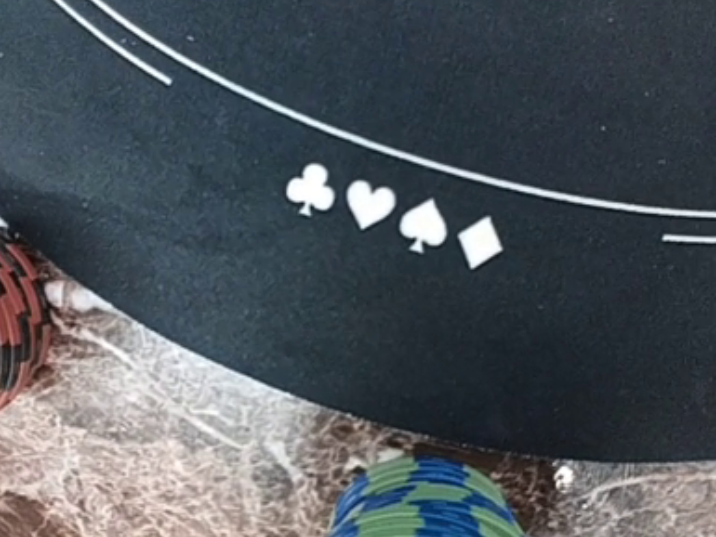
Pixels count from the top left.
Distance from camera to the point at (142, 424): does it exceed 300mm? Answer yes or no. No
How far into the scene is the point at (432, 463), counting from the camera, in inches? ~4.8in
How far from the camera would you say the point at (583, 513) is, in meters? ~0.122m
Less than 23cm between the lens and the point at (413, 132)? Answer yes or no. Yes
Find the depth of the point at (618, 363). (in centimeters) ~11.5cm
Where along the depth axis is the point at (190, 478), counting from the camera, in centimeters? ~13.2cm
